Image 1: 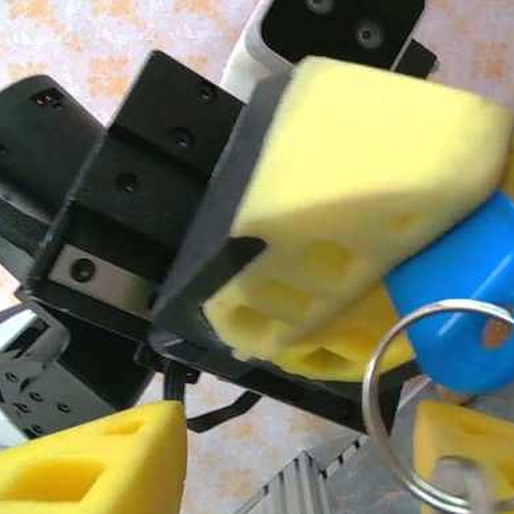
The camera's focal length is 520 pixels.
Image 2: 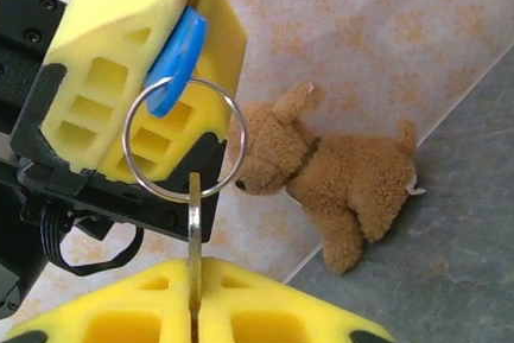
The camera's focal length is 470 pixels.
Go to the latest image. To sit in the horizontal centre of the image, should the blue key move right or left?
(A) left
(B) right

(B)

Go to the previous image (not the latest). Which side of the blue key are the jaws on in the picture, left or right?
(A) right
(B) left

(B)

